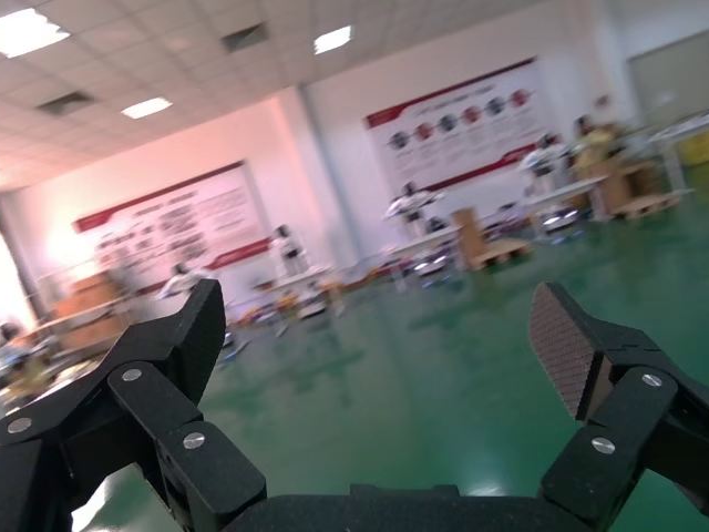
the surface at (300,222) to the surface at (434,346) dist	3.8 m.
the surface at (267,202) depth from viewpoint	7.3 m.
the surface at (300,222) vs the surface at (434,346) farther	The surface at (300,222).
camera depth of the surface at (479,147)	7.1 m.
